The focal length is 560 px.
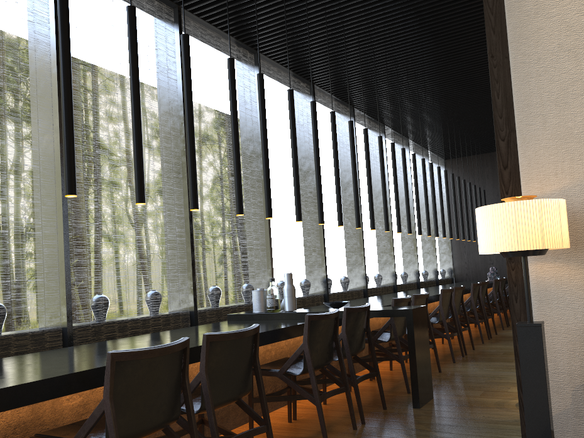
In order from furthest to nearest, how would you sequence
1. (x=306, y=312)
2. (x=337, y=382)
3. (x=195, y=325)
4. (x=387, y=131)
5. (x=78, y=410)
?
1. (x=387, y=131)
2. (x=195, y=325)
3. (x=306, y=312)
4. (x=337, y=382)
5. (x=78, y=410)

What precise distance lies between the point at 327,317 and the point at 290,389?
2.62ft

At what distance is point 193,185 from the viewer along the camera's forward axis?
3.91 meters

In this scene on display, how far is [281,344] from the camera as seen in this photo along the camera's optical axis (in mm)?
4624

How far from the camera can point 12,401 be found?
220 centimetres

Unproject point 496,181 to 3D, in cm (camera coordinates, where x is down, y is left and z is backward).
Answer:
(-94, -523, -1426)

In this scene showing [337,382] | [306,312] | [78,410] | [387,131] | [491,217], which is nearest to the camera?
[491,217]

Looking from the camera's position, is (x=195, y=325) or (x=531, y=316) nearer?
(x=531, y=316)

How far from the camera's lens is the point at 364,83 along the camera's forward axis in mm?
8585

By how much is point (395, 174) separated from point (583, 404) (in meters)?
5.36

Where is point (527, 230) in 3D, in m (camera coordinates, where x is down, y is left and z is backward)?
(0.05, -0.98, -2.30)

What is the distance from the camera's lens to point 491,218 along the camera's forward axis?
240cm

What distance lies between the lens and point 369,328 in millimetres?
4339

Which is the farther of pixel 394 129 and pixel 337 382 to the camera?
pixel 394 129

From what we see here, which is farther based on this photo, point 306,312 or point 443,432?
point 306,312

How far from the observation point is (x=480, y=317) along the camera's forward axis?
7.93 meters

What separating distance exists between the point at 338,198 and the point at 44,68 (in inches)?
121

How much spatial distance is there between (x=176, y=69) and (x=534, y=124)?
159 inches

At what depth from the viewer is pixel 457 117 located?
10.8 metres

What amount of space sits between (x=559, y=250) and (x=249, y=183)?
14.8 ft

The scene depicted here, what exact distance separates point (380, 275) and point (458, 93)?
11.3ft

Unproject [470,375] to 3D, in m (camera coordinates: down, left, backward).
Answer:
(1.52, -1.74, -5.36)

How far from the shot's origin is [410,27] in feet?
22.1
